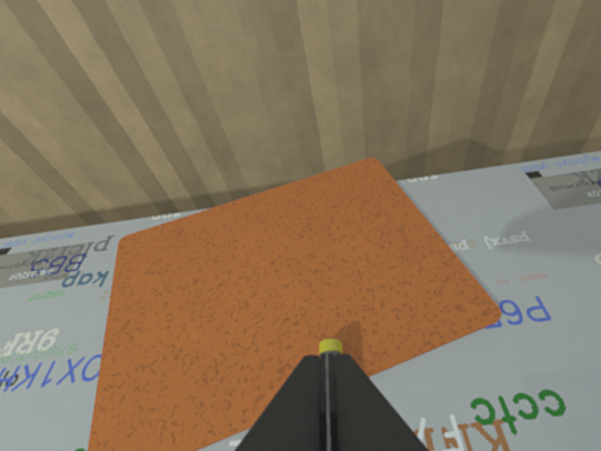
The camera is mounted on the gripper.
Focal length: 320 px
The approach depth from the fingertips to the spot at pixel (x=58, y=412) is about 4in.
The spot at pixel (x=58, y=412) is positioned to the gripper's left.
